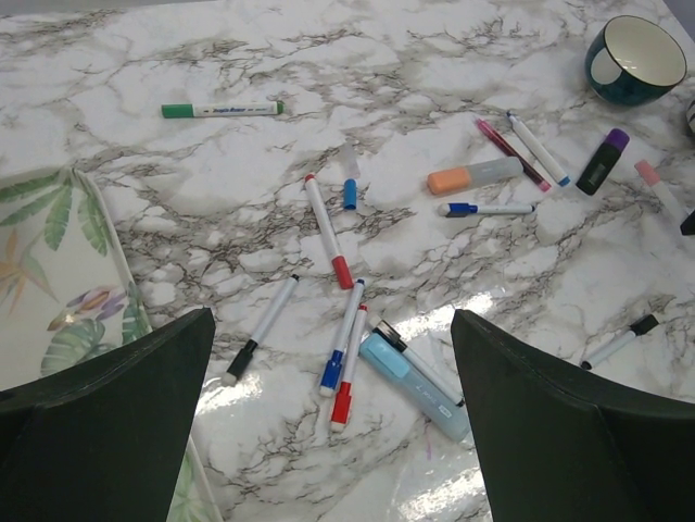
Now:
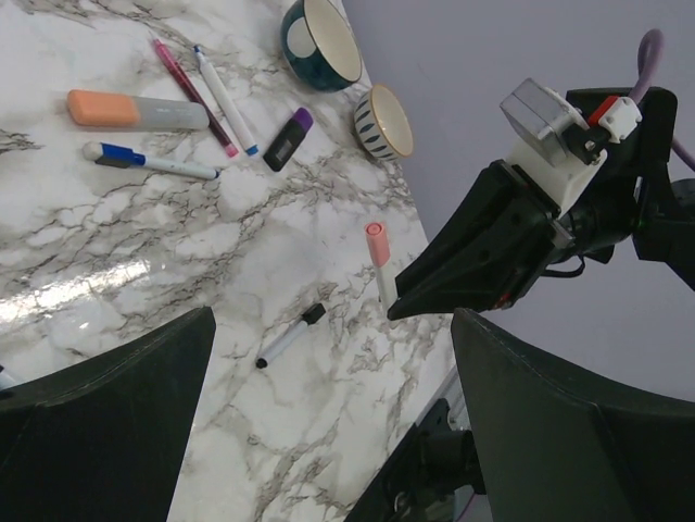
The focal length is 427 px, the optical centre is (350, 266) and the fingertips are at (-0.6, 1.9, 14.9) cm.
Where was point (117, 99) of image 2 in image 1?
[456, 171]
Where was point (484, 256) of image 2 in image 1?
out of view
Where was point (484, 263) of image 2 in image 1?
out of view
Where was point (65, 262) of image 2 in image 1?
[433, 284]
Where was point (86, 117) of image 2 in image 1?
[438, 189]
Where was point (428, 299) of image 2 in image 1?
out of view
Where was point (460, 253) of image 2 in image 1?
out of view
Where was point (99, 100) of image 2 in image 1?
[445, 175]
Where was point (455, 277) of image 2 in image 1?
out of view
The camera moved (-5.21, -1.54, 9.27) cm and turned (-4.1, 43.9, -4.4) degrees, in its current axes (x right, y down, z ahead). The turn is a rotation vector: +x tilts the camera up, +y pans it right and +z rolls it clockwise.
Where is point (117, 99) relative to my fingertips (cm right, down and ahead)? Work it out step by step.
In image 1: (456, 171)
Lens distortion: small, but the point shifts too little to triangulate reliably
Depth by eye ≈ 31.0 cm
Right of the camera ≈ -17.1 cm
Down from the camera ≈ -12.3 cm
From the fingertips = (right, down, depth) − fingertips = (-17.1, -12.3, 31.0) − (-0.6, 1.9, 14.9) = (-16.5, -14.2, 16.1) cm
Is that point where the fingertips would close? no
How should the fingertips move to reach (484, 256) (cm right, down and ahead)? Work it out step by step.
In image 1: out of view, so can't triangulate
Depth by eye ≈ 28.9 cm
Right of the camera = (x − centre x) × depth ÷ focal length = (484 − 350) × 28.9 ÷ 427 = 9.1 cm
Down from the camera = (y − centre y) × depth ÷ focal length = (256 − 266) × 28.9 ÷ 427 = -0.7 cm
From the fingertips = (right, down, depth) − fingertips = (9.1, -0.7, 28.9) − (-0.6, 1.9, 14.9) = (9.7, -2.6, 14.0) cm
Is that point where the fingertips would close? no
